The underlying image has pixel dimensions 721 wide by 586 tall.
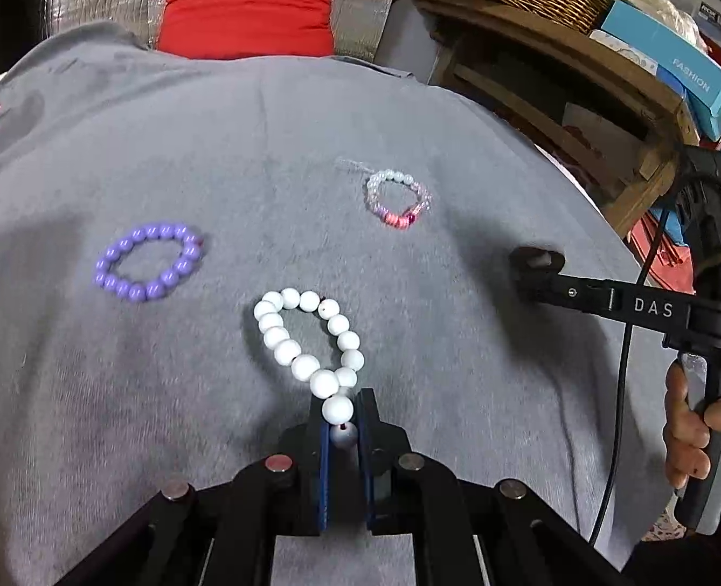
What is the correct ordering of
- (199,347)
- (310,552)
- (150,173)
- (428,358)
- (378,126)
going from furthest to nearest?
(378,126) > (150,173) > (428,358) > (199,347) > (310,552)

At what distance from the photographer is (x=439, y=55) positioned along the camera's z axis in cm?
88.1

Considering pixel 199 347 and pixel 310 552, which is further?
pixel 199 347

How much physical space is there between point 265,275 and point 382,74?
0.54 m

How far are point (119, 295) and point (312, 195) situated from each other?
0.13m

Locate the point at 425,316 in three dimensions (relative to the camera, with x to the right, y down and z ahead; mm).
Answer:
(34, 12, 170)

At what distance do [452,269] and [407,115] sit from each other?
0.27m

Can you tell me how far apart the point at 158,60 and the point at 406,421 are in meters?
0.59

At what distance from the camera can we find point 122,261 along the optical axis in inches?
5.71

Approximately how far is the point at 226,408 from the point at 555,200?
1.340ft

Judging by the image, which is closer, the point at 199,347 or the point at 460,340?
the point at 199,347

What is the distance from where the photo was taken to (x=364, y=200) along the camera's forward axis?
0.22 meters

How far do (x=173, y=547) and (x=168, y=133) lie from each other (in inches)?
11.81

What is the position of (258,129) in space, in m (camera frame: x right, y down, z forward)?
(-0.087, -0.146, 0.257)

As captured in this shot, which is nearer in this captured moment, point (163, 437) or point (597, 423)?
point (163, 437)

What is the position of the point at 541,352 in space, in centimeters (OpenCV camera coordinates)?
(11.2, 3.5, 17.9)

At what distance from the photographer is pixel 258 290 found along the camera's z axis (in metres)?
0.15

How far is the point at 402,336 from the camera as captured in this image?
159 millimetres

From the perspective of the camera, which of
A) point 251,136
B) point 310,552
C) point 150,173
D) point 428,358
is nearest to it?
point 310,552

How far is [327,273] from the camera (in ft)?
0.56

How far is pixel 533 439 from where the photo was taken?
140 millimetres

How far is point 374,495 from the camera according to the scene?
6.9cm

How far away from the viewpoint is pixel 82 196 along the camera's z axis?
0.546ft
